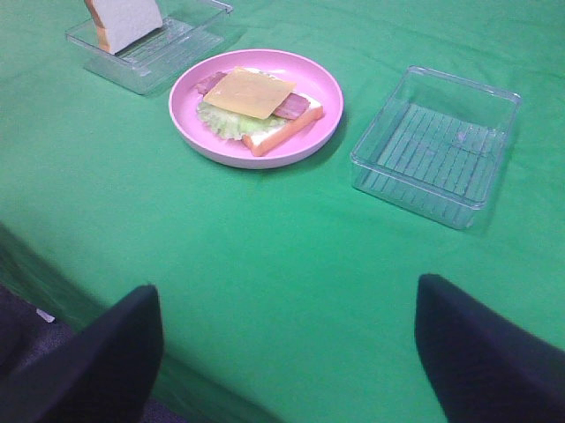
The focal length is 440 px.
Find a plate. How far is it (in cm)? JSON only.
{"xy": [314, 81], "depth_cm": 57.1}
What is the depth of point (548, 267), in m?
0.41
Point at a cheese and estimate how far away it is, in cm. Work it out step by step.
Location: (248, 92)
Edge pixels: (216, 83), (281, 102)
Size in the image = √((281 − 216)² + (102 − 83)²) = 68 px
True size ≈ 8.5 cm
Depth = focal length × true size / size in the image = 440 × 8.5 / 68 = 55.0 cm
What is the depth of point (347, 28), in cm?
69.1
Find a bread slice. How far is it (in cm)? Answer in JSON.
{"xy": [122, 21], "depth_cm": 61.8}
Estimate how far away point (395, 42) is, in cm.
66.6
